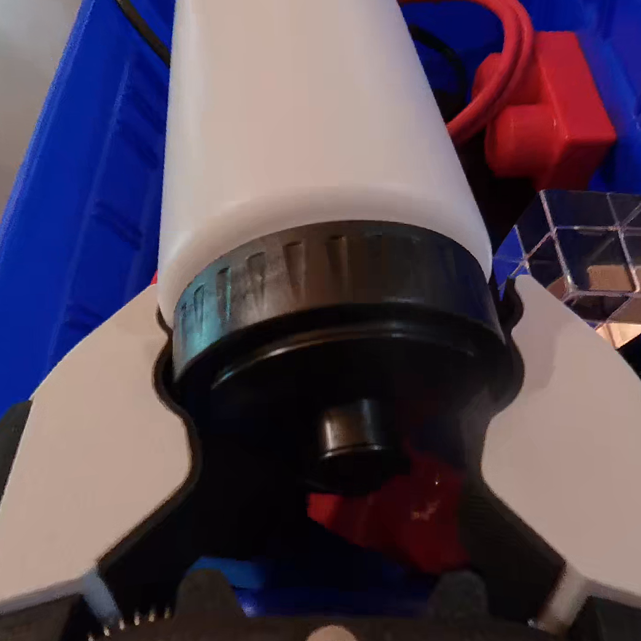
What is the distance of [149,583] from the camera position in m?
0.07

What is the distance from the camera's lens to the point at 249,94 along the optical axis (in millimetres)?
98

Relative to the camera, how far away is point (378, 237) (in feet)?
0.27

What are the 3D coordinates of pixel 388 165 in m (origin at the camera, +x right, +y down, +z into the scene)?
(0.012, -0.027, 0.087)

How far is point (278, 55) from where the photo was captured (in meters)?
0.10

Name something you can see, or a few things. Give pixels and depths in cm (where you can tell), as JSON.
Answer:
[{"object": "black ribbed cap", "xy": [335, 305], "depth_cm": 7.4}, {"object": "clear cube", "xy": [600, 260]}, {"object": "red block", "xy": [549, 113], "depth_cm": 17.9}, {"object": "white bottle", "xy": [294, 62], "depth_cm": 10.0}]

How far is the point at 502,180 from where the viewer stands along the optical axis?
21.0 centimetres

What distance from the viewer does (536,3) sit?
0.24 meters

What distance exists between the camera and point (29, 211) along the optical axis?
0.557 feet

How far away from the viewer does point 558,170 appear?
0.593 ft

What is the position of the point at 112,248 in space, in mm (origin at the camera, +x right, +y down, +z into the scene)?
(-81, -29, 200)
